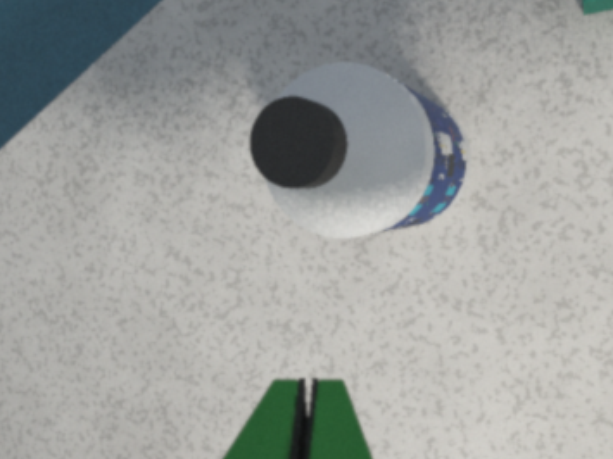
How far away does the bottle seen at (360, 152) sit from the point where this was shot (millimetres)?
241
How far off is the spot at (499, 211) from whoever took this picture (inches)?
13.8
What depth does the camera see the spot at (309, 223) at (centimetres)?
27.0
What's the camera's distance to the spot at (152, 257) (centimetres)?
43.3
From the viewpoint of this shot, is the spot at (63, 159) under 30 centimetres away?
no
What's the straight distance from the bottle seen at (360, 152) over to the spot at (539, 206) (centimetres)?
14.4
